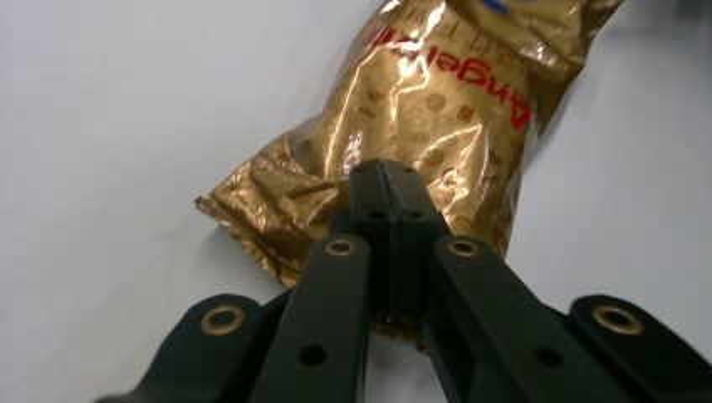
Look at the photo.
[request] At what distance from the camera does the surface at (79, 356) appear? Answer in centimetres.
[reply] approximately 9.7cm
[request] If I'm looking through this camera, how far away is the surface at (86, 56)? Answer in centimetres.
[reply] approximately 15.2cm
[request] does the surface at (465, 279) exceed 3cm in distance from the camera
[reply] yep
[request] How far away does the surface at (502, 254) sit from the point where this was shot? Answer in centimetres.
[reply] approximately 11.0cm
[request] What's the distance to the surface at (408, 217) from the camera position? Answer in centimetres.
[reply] approximately 8.1cm
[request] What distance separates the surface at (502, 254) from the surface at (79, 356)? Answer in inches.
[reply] approximately 4.8in
